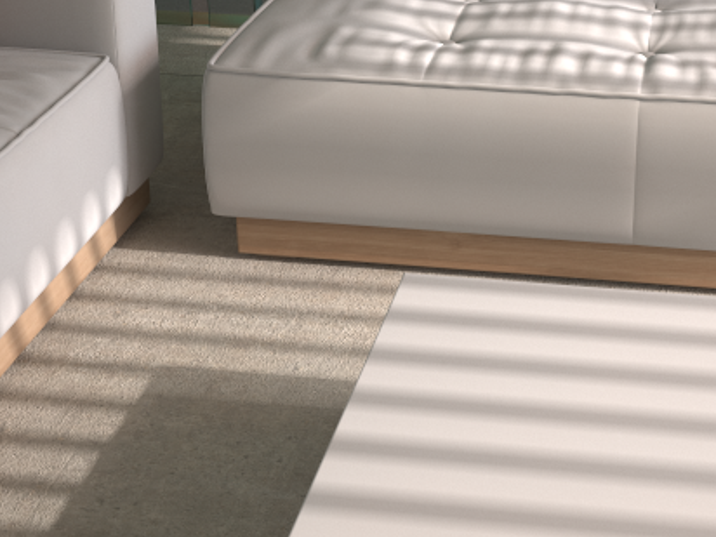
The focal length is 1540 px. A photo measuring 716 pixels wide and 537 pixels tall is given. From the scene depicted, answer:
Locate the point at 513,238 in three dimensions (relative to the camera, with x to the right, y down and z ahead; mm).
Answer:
(284, -54, 2813)

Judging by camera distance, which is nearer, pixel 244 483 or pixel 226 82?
pixel 244 483

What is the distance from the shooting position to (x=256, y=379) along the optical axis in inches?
101

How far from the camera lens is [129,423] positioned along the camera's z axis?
2476mm

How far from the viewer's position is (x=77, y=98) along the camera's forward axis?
2.69 m

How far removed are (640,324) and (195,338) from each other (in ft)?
2.80

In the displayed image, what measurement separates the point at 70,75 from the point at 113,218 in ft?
1.17

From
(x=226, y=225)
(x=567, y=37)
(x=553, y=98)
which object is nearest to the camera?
(x=553, y=98)

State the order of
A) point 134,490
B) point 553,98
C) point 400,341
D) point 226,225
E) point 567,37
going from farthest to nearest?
1. point 226,225
2. point 567,37
3. point 553,98
4. point 134,490
5. point 400,341

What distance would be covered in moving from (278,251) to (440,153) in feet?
1.31

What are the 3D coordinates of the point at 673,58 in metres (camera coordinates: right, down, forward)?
(0.57, -0.38, 2.75)

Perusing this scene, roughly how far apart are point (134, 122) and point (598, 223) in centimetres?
90

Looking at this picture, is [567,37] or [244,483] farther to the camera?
[567,37]

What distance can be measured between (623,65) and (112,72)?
93cm

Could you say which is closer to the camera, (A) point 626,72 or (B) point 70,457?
(B) point 70,457

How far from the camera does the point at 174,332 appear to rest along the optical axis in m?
2.72

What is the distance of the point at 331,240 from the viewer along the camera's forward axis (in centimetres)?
290

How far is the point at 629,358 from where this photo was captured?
2.10 meters

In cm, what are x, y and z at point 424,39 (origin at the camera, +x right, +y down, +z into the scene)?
(13, -44, 292)

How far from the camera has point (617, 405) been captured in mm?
1999

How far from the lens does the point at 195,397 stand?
254 cm

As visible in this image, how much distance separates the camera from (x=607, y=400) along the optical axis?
6.60ft

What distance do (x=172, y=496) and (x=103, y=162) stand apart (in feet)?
2.45
